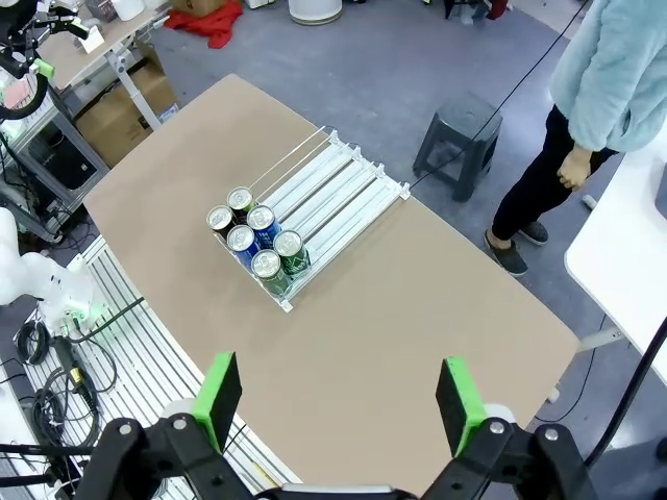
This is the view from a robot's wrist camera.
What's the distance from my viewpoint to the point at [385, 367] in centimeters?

Approximately 69.9cm.

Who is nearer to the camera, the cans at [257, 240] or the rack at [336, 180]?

The cans.

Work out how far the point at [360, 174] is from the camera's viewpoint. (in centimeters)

Approximately 85.1cm.

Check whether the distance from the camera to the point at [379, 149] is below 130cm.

No.

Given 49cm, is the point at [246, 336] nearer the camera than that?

No.

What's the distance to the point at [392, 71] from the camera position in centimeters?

Approximately 216.1cm.

